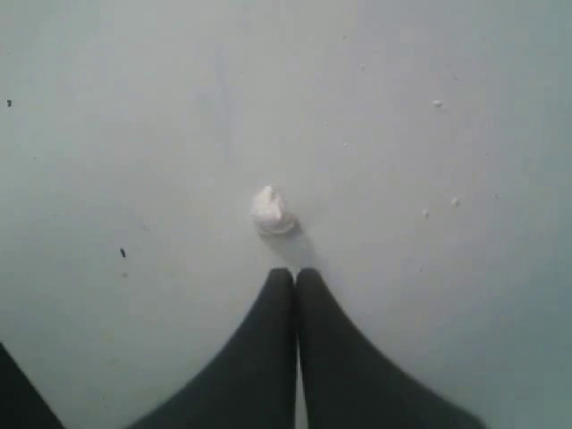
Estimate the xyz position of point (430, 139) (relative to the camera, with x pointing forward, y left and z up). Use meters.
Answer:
(0.196, -0.065, 0.024)

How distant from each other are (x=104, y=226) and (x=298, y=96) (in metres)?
0.109

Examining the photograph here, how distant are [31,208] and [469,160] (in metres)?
0.202

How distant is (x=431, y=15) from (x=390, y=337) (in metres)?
0.144

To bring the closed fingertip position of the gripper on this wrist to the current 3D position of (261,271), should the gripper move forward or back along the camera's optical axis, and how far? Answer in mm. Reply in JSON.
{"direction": "forward", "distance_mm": 83}

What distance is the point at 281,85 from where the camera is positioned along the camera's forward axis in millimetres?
201

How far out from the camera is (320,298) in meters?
0.102

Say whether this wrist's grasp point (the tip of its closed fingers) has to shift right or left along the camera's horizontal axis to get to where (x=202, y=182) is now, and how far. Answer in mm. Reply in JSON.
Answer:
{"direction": "left", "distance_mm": 40}

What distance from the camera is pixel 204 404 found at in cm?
6.3

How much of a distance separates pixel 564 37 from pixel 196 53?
16.2 cm

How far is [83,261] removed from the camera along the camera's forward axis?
0.684 ft

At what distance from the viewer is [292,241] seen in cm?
20.1

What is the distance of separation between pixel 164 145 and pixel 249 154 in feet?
0.131

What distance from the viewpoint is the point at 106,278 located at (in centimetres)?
20.8

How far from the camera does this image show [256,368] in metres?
0.074

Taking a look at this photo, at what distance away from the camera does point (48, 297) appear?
0.210 meters

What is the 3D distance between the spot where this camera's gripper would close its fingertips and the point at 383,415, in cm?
6.1

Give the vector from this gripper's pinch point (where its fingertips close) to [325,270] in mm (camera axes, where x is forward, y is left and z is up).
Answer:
(81, -17, -1)

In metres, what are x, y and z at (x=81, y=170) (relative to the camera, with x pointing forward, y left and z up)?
(0.208, 0.095, 0.011)

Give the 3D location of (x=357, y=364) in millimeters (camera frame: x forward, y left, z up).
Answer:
(76, -12, -29)

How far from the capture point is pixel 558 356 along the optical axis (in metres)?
0.194

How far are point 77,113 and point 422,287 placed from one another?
0.177m
